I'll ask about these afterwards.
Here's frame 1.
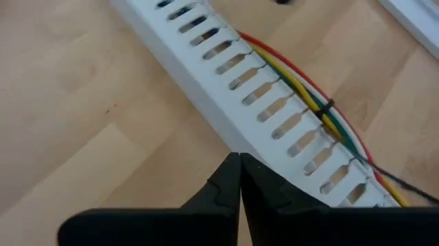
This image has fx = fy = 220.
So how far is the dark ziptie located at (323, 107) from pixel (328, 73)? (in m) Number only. 0.044
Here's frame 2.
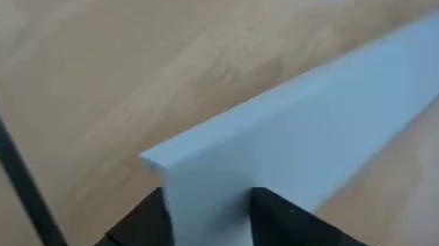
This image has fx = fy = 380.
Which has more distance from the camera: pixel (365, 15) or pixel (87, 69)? pixel (365, 15)
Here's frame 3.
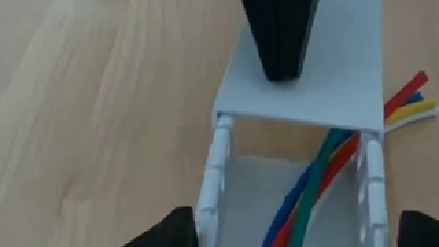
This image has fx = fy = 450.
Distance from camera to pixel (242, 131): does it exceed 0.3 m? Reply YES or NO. NO
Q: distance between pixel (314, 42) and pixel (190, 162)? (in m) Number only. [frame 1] 0.184
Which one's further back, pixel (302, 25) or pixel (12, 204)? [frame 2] pixel (302, 25)
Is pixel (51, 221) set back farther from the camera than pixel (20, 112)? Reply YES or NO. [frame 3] NO
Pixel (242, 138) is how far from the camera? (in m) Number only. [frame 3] 0.183
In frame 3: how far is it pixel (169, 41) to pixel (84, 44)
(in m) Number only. 0.042
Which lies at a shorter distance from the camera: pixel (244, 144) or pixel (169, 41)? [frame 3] pixel (244, 144)
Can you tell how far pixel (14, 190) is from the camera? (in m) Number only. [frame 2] 0.119
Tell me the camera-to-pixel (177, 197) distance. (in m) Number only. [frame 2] 0.093
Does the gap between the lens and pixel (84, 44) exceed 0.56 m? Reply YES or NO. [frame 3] NO
